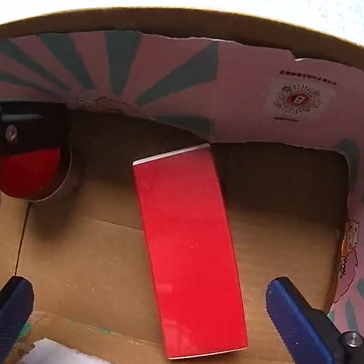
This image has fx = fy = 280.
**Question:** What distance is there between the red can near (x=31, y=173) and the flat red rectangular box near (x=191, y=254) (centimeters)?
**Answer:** Roughly 9.4 cm in a straight line.

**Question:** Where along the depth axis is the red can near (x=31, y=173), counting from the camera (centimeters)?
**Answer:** The depth is 14.0 cm.

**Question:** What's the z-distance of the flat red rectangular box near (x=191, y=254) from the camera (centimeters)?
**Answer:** Looks like 12.6 cm.

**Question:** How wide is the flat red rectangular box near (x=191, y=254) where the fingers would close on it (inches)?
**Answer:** I'd estimate 1.6 in.

